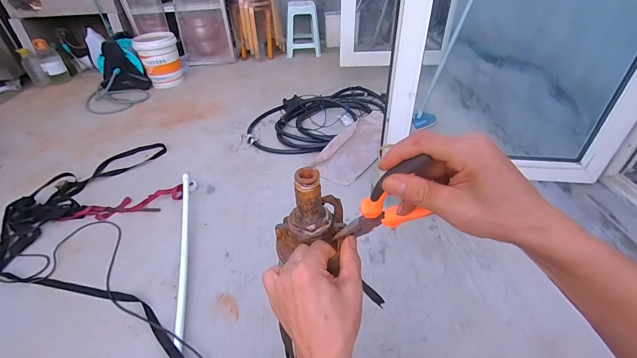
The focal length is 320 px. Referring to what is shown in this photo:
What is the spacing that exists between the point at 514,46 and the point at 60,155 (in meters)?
2.50

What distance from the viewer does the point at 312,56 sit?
277.2 cm

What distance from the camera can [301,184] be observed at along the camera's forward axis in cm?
32.3

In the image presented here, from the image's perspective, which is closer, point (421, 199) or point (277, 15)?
point (421, 199)

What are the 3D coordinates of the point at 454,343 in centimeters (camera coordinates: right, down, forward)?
(39.2, 47.5, 92.3)

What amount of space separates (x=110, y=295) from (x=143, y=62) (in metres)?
1.82

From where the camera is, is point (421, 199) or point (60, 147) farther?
point (60, 147)

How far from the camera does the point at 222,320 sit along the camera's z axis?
3.267ft

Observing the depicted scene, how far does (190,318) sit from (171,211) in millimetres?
521

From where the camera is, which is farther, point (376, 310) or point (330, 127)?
point (330, 127)

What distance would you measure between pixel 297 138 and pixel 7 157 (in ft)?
4.97

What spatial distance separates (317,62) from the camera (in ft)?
8.60

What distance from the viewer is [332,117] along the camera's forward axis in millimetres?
1933

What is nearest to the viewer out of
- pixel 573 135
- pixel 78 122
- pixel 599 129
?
pixel 599 129

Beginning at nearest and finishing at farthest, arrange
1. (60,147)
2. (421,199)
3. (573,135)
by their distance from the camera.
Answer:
1. (421,199)
2. (573,135)
3. (60,147)

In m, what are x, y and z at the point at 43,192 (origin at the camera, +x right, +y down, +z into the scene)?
(-1.240, 0.060, 1.441)

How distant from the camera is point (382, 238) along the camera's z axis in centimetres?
123.7

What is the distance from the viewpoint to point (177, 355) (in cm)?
89.1

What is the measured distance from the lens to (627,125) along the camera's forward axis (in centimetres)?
110.6

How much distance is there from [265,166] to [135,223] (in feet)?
2.05

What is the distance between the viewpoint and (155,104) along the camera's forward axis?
6.795 ft

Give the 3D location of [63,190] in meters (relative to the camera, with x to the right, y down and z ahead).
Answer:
(-1.167, 0.053, 1.460)

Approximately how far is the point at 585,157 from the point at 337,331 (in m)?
1.38
